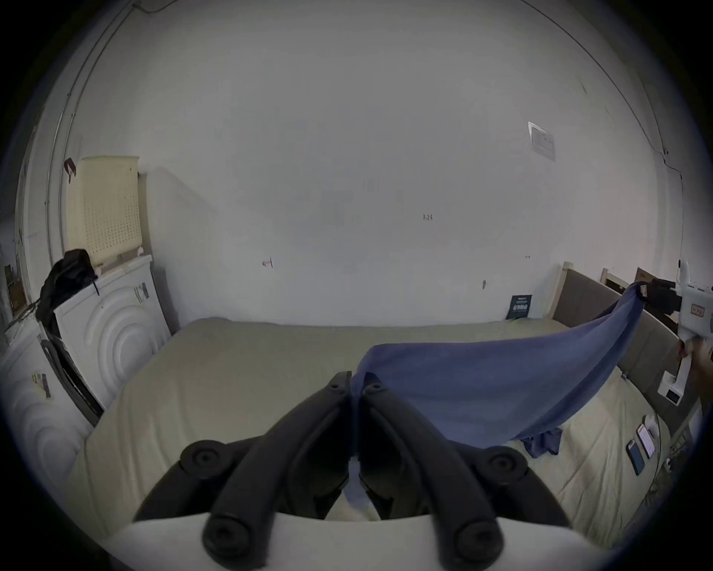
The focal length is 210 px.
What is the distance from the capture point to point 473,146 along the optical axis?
656mm

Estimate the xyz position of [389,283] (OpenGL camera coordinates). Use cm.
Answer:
(13.4, 1.0, -86.0)

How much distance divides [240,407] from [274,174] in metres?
0.775

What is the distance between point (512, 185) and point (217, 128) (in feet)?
4.258

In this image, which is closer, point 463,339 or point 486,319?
point 463,339

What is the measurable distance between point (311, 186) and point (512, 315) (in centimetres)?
118.5

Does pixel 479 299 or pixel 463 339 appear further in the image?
pixel 479 299

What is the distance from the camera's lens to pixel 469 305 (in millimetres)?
922

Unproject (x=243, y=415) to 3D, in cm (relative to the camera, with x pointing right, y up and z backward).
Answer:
(-29.2, -33.1, -42.3)

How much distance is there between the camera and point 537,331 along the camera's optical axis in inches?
31.25

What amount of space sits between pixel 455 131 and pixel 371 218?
0.516m

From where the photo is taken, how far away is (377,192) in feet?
2.380

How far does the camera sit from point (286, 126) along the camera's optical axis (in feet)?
1.989

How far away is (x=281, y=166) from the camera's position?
0.668 metres

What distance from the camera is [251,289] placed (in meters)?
0.842

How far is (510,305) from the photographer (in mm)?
939

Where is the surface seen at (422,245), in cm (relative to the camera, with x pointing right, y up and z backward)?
(26.1, 16.3, -80.8)

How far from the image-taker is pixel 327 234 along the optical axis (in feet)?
2.543

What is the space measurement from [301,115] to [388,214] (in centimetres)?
51.0

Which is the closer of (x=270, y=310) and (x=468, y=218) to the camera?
(x=468, y=218)

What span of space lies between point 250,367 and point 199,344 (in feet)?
0.941
